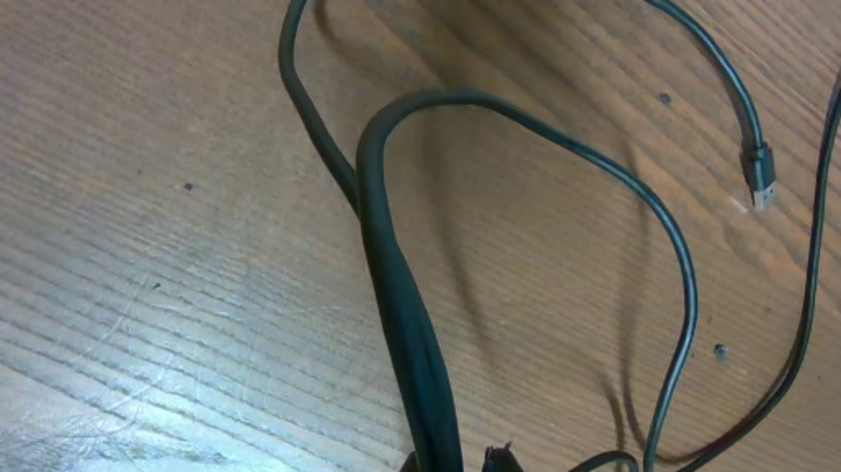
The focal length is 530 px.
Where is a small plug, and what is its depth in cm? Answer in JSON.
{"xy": [760, 172], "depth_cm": 27.3}
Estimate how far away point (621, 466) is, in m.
0.273
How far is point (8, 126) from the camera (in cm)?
18.6
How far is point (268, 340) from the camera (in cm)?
21.8
